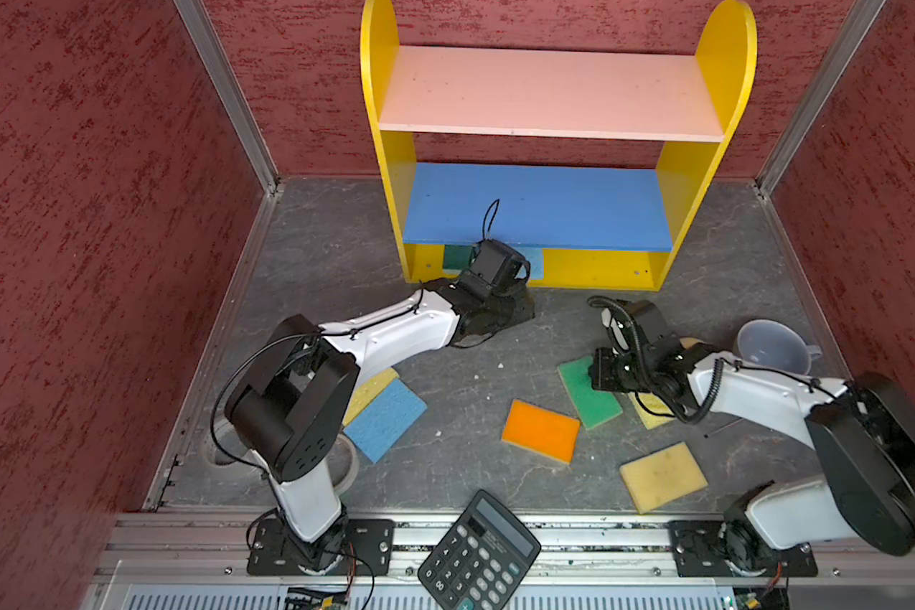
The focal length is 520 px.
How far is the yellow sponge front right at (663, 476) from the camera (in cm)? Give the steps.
Real size ≈ 11.7 cm
Endpoints: (629, 490), (697, 463)
Size in the image = sqrt((697 - 629)^2 + (490 - 463)^2) = 73 px
Depth = focal length * real size / size in the image = 520 * 11.7 / 73 = 83.3 cm
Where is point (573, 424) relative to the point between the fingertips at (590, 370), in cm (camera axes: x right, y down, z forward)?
-3.9, 7.4, -5.6
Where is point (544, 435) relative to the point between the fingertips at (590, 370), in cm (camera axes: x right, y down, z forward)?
-8.9, 8.8, -6.6
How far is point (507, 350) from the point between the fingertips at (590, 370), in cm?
15.5
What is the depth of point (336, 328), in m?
0.523
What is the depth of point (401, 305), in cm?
60.4
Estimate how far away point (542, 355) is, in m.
0.954
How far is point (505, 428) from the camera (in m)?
0.859
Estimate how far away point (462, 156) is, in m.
1.222
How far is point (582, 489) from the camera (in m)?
0.808
